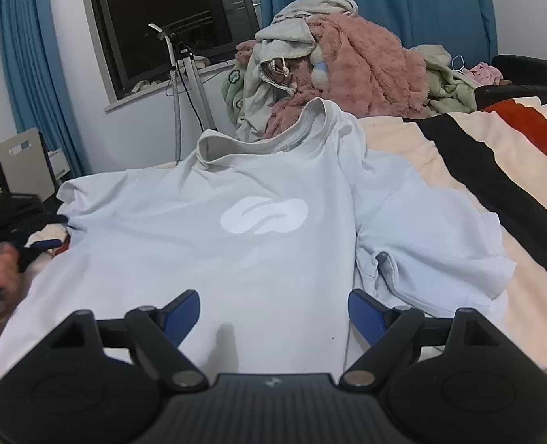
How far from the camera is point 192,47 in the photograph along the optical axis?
1451 millimetres

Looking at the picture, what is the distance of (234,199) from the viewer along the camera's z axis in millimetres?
367

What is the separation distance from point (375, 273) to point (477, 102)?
1047mm

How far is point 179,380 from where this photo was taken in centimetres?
5.4

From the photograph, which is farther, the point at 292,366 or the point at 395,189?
the point at 395,189

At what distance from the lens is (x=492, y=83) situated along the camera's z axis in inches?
37.49

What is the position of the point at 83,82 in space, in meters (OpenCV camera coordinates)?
(-1.168, -0.860, 1.369)

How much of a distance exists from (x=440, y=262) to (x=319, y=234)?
0.369ft

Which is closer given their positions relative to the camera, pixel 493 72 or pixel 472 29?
pixel 493 72

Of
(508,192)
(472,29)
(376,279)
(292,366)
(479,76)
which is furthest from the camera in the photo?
(472,29)

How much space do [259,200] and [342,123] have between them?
18.0 cm

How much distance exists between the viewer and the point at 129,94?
145.8cm

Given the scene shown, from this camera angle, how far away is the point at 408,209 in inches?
10.82

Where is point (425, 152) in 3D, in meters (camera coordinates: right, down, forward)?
(0.223, -0.103, 0.381)

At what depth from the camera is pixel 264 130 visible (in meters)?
1.077

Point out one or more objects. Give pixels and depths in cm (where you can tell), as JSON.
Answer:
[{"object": "bed", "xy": [467, 157], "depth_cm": 35.3}, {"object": "tee", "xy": [230, 232]}]

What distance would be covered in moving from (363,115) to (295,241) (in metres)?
0.730

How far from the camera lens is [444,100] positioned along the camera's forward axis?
95.7cm
